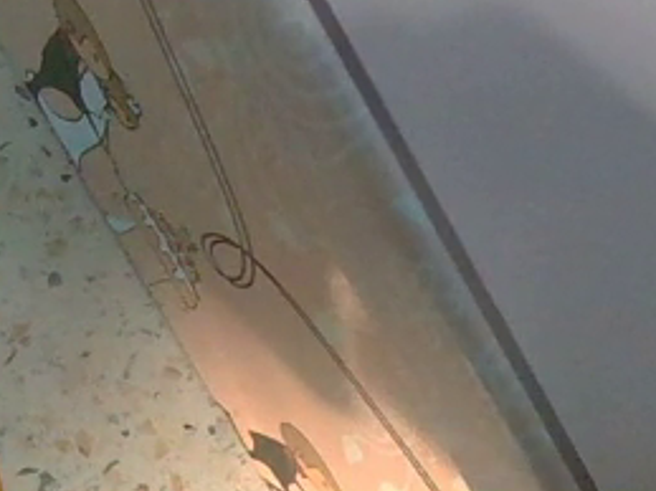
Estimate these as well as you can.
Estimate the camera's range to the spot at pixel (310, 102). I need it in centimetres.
About 7.7 centimetres
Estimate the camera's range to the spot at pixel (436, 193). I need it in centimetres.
About 7.7 centimetres
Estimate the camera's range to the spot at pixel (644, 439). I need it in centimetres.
About 8.4 centimetres
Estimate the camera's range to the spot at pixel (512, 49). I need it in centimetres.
About 8.2 centimetres
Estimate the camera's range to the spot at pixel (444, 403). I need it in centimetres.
About 8.7 centimetres
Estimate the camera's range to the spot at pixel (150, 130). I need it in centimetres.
About 11.4 centimetres
